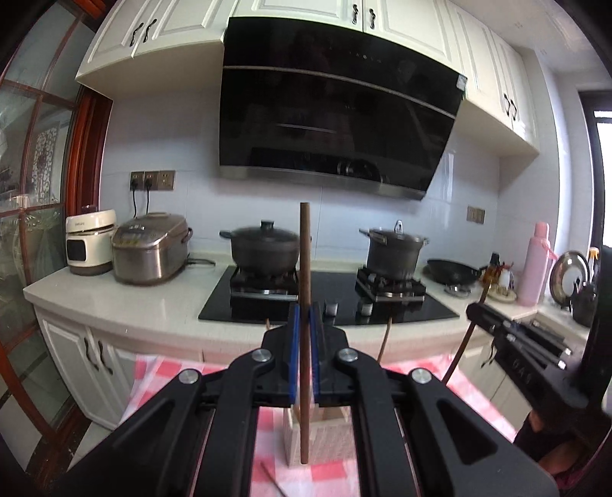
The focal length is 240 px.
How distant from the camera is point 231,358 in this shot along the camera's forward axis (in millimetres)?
500

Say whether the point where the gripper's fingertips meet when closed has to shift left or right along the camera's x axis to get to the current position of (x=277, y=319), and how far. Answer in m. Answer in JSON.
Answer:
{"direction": "left", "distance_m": 0.071}

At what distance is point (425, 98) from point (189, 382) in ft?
3.258

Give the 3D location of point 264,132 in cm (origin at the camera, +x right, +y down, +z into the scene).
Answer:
(-14.7, -42.8, 76.2)

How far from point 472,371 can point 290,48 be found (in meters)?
1.346

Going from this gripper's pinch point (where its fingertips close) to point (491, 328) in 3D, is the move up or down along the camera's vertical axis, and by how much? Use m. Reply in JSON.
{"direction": "down", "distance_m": 0.028}

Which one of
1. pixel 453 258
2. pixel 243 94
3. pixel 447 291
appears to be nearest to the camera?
pixel 243 94

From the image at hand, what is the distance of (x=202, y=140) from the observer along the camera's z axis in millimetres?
902

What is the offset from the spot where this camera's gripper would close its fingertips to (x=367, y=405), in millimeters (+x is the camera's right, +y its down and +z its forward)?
(18, 10, -75)

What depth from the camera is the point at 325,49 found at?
21.77 inches

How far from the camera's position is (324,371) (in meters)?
0.073

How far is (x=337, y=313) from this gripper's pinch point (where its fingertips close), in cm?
54.5

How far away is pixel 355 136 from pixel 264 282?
61.4cm

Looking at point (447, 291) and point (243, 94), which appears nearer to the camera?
point (243, 94)

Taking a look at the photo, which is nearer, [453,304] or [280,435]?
[280,435]

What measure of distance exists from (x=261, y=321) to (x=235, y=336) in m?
0.089

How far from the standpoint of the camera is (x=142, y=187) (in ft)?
2.950

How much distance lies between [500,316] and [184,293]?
751mm

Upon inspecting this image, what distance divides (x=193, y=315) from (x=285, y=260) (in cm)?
31.7

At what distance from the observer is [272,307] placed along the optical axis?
25.61 inches

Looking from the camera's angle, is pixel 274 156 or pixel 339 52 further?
pixel 274 156

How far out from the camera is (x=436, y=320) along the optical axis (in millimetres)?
631

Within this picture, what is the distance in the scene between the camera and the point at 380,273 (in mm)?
788

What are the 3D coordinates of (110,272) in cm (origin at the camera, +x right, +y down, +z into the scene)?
(-76.9, 8.2, 69.8)

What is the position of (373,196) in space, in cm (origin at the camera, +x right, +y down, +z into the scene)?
(32.1, -26.1, 106.5)

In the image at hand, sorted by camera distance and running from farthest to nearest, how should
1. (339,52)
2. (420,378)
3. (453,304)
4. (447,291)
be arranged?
1. (447,291)
2. (453,304)
3. (339,52)
4. (420,378)

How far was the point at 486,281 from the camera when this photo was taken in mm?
946
